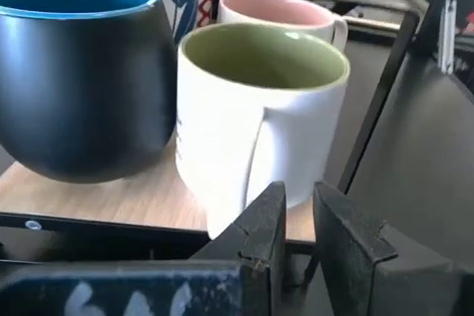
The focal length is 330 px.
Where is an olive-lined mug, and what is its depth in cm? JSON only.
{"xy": [263, 116], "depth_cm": 14.4}
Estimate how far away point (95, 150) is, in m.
0.166
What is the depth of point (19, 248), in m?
0.206
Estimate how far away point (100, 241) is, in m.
0.216
